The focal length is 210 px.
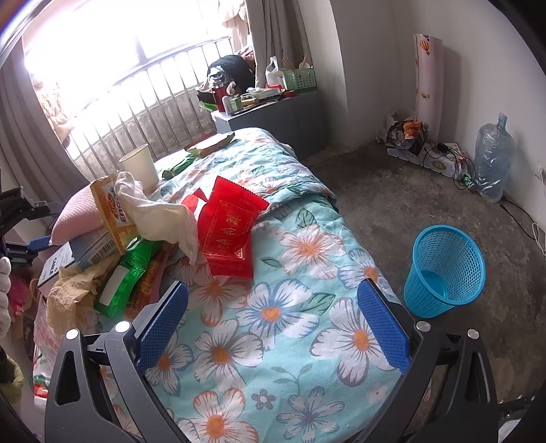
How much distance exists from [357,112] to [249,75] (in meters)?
0.800

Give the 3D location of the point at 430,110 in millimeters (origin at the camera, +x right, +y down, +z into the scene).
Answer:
(953, -684, 835)

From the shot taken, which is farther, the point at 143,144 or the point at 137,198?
the point at 143,144

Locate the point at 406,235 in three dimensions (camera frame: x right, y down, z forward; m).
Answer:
(0.552, 0.044, 0.726)

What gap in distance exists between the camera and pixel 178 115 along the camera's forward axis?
1.878m

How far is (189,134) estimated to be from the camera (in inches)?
81.58

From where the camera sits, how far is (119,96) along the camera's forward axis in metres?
1.413

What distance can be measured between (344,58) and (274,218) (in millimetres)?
1144

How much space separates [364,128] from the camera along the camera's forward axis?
117.9 centimetres

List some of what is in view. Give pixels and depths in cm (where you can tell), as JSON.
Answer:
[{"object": "grey cabinet", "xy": [273, 119], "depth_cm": 101.5}, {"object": "white crumpled cloth", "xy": [160, 215], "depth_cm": 20.1}, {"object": "water jug", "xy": [493, 157]}, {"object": "blue waste basket", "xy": [444, 269], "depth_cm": 52.4}]

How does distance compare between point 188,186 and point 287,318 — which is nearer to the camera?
point 287,318

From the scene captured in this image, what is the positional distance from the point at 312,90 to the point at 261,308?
1234 mm

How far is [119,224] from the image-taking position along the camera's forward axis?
0.168 meters

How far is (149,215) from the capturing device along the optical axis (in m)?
0.193

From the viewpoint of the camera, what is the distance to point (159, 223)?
0.203 m

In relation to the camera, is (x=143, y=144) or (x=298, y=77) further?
(x=143, y=144)

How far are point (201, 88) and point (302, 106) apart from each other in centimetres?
95.6

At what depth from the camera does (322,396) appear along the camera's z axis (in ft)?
0.364
